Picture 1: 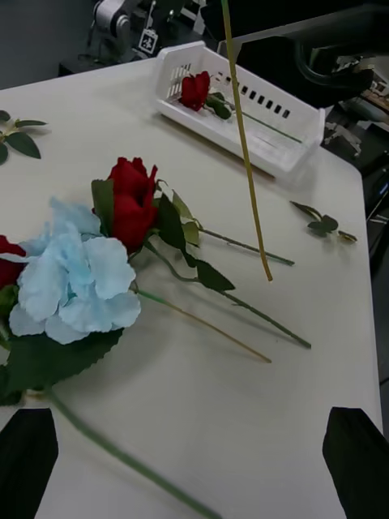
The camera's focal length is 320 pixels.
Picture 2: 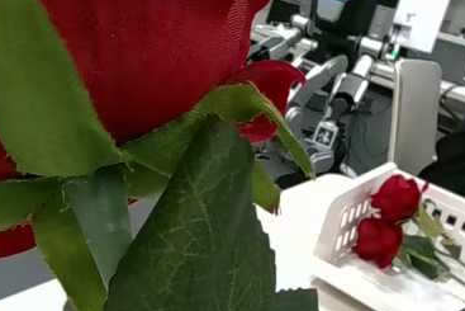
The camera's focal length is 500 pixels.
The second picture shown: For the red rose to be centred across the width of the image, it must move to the left.
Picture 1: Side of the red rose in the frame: left.
